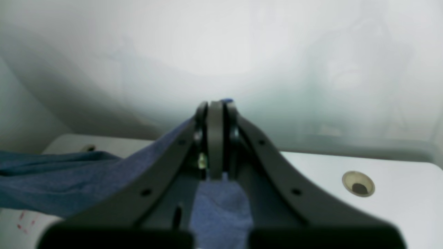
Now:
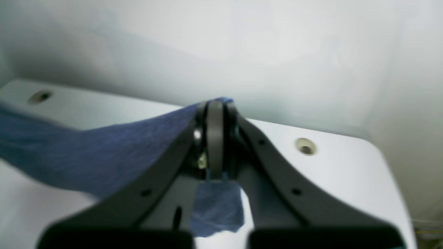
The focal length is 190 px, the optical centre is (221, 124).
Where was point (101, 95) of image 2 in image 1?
[138, 142]
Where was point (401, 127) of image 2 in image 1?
out of view
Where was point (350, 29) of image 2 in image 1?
[407, 43]
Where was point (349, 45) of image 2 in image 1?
[407, 61]
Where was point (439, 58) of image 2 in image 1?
out of view
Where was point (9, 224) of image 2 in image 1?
out of view
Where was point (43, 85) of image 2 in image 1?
[90, 137]
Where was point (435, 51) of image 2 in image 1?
out of view
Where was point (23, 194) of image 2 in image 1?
out of view
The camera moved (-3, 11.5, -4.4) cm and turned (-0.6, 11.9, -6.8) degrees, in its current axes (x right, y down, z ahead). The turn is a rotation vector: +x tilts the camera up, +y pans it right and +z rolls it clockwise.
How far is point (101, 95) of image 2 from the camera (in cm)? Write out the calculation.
In image 1: (138, 142)
Lens distortion: small
With the camera's turn undone = (138, 142) rotated by (0.6, -11.9, 6.8) degrees = (84, 128)
Disparity in y = 128 - 95 = 33 px
Pixels from centre = 128 - 124 = 4 px
Depth = (focal length * move down - pixels from centre * move ahead) / disparity = (190 * 11.5 - 4 * (-4.4)) / 33 = (2185 - (-17.6)) / 33 = 2202.6 / 33 = 66.7 cm
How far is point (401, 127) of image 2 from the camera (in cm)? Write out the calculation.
In image 1: out of view, so can't triangulate
Depth by eye ~ 63.1 cm
